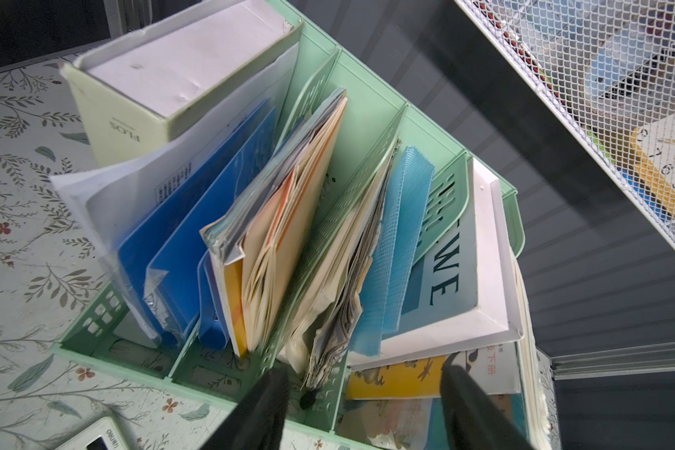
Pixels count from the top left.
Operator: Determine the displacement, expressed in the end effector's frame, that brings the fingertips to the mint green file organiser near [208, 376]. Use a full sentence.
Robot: The fingertips will meet the mint green file organiser near [208, 376] after a gripper-frame move of 178 mm to the left, 191 mm down and 137 mm forward.
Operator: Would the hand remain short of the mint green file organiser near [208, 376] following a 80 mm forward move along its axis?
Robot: Yes.
